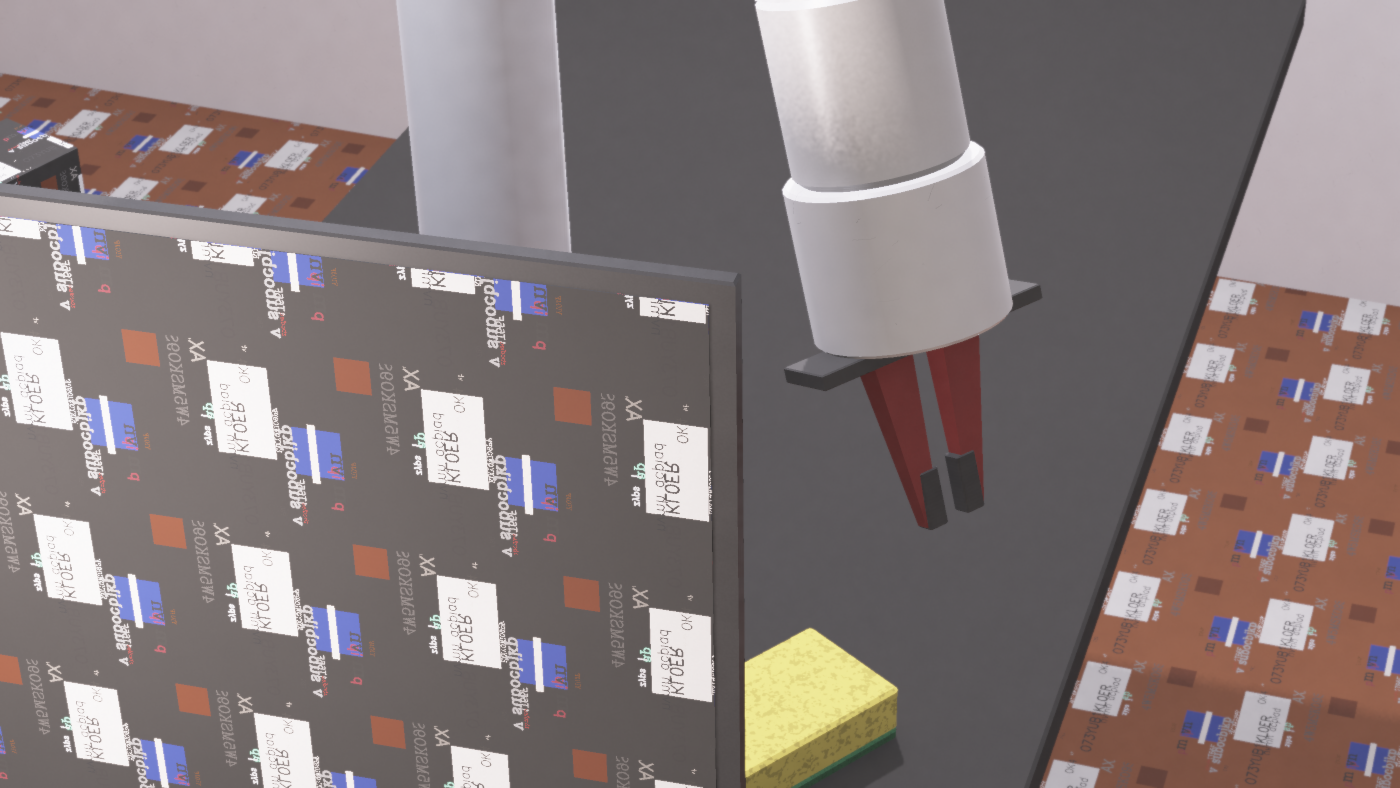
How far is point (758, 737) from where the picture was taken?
1.387 meters

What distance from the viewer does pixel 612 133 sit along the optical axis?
2.017 metres

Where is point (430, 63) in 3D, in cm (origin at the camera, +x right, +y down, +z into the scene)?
(-11.2, -13.7, 113.9)

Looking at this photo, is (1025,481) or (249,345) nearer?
(249,345)

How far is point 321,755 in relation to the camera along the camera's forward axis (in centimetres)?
104.2

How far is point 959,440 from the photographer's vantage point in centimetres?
101.6

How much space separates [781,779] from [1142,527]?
1.877 m

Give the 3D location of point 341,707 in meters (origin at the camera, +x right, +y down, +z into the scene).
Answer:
(-0.134, 0.117, 1.025)

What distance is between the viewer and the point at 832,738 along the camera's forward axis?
139.9 cm

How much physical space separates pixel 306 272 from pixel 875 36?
0.210 meters

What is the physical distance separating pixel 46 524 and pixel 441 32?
26.5 centimetres

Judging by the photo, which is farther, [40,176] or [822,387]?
[40,176]

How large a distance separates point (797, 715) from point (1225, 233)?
0.646 meters

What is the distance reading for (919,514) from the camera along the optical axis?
1014 mm

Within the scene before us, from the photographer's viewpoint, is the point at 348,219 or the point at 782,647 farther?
the point at 348,219

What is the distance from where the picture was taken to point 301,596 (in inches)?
39.40

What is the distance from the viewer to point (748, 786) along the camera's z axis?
136.9cm

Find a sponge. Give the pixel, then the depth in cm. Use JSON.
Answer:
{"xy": [811, 712], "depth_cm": 140.3}
